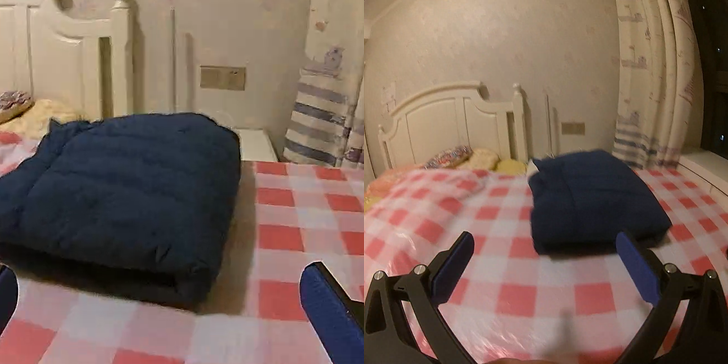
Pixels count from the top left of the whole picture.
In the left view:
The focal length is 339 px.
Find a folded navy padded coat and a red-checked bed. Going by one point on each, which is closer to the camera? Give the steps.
Folded navy padded coat: at (119, 194), depth ≈ 28.3 cm
Red-checked bed: at (294, 359), depth ≈ 21.9 cm
Depths: 21.9 < 28.3
Closer to the camera: red-checked bed
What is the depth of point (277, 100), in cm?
124.6
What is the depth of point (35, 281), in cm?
30.3
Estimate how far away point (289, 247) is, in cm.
36.4
